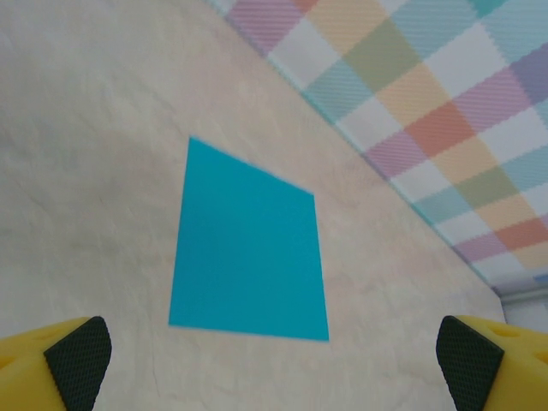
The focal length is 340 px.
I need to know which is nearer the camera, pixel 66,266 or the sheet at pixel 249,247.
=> pixel 66,266
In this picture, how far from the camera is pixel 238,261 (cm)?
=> 33.9 cm
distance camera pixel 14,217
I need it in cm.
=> 22.6 cm
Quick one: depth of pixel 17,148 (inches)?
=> 9.6 in
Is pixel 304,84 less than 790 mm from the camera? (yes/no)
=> yes
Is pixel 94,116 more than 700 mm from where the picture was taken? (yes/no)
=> no
